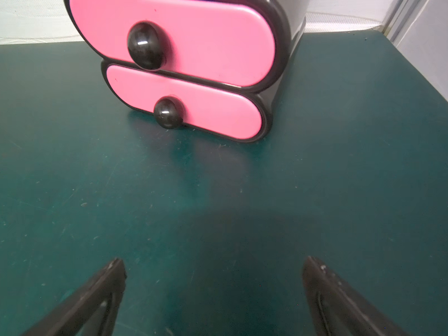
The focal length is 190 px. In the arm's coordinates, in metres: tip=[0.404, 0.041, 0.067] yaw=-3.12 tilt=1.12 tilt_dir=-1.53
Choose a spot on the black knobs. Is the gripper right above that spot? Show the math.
Black knobs: pixel (168, 113)
Where the gripper would land: (212, 286)
Offset right in the picture ~ -0.041 m
Offset up in the picture ~ 0.131 m
Picture right, in the arm's axes = (cos(yaw), sin(yaw)) = (cos(-3.12), sin(-3.12)) = (-1.000, -0.022)
Picture up, in the arm's axes = (-sin(yaw), cos(yaw)) = (0.022, -1.000)
Move = offset right * picture right + offset up * picture up = -0.041 * (-1.000, -0.022) + 0.131 * (0.022, -1.000) = (0.044, -0.130) m
Goal = tip + move = (0.404, 0.041) + (0.044, -0.130) = (0.448, -0.089) m
Length of the move = sqrt(0.044**2 + (-0.130)**2) = 0.137 m
Lined up (within 0.02 m)? 0.137 >= 0.02, so no
